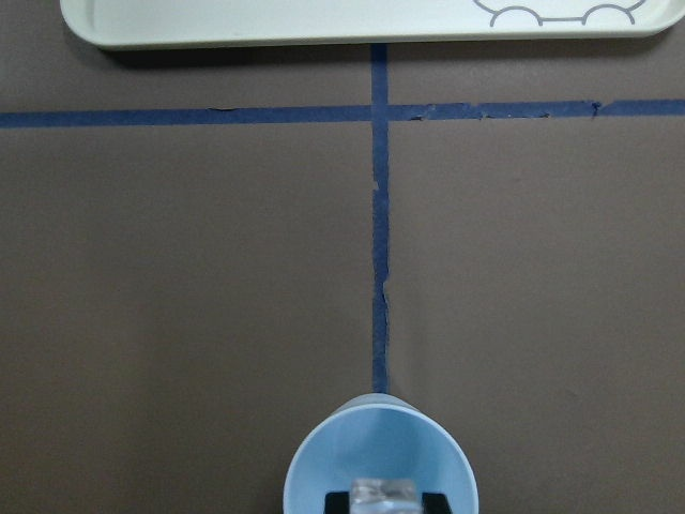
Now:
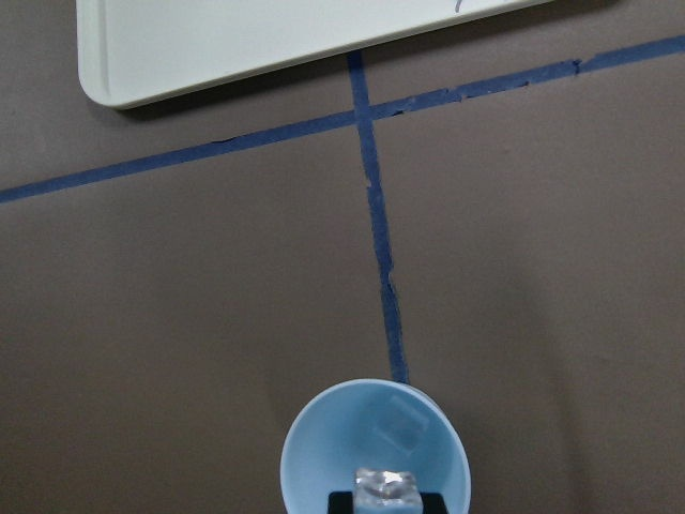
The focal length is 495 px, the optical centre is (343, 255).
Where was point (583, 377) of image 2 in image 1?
[555, 409]
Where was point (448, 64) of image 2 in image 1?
[474, 79]
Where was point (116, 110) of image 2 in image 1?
[99, 50]
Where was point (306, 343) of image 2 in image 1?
[288, 341]
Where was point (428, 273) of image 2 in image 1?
[423, 288]
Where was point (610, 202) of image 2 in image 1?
[605, 247]
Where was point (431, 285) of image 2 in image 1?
[425, 301]
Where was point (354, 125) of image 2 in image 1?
[369, 122]
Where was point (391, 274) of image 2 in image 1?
[386, 284]
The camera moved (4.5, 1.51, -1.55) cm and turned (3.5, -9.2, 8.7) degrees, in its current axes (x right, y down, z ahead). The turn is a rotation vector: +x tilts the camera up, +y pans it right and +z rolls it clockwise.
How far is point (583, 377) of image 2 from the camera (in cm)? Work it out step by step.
Same point in image 1: (555, 409)
Lens distortion: small
Without the rotation = (555, 409) rotated by (-3.5, 9.2, -8.7) degrees = (689, 414)
Parallax in x = 689 - 583 = 106 px
Pixels from centre = 689 - 343 = 346 px
Depth = (focal length * move right - pixels from centre * move ahead) / parallax = (495 * 4.5 - 346 * (-1.55)) / 106 = (2227.5 - (-536.3)) / 106 = 2763.8 / 106 = 26.1 cm
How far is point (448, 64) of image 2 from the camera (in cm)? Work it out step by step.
Same point in image 1: (474, 79)
Lens distortion: small
Without the rotation = (474, 79) rotated by (-3.5, 9.2, -8.7) degrees = (532, 80)
Parallax in x = 532 - 448 = 84 px
Pixels from centre = 532 - 343 = 189 px
Depth = (focal length * move right - pixels from centre * move ahead) / parallax = (495 * 4.5 - 189 * (-1.55)) / 84 = (2227.5 - (-292.95)) / 84 = 2520.45 / 84 = 30.0 cm
